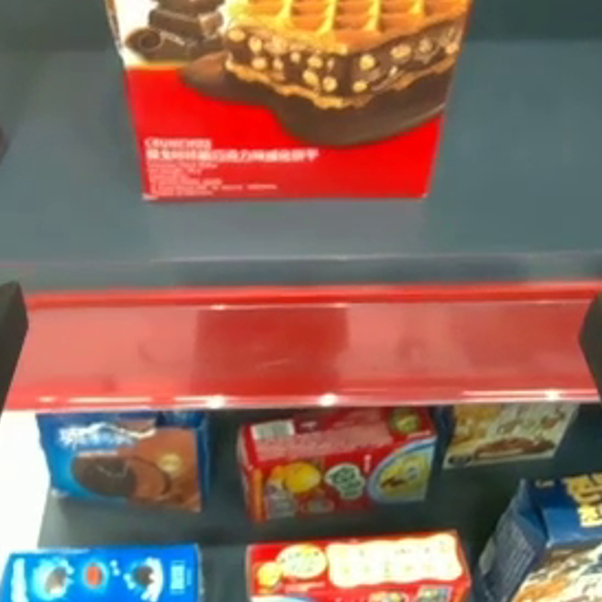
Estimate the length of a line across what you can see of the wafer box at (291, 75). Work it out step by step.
True span: about 9.6 cm
Edge pixels: (128, 75), (453, 75)
Apparent span = 453 - 128 = 325 px
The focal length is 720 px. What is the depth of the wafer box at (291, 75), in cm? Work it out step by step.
Distance from the camera = focal length * true span / apparent span = 720 * 9.6 / 325 = 21.3 cm
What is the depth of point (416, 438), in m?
0.538
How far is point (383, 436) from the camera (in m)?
0.537
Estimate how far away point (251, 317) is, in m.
0.223
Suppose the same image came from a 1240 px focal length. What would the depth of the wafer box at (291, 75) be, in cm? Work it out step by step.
Distance from the camera = focal length * true span / apparent span = 1240 * 9.6 / 325 = 36.6 cm
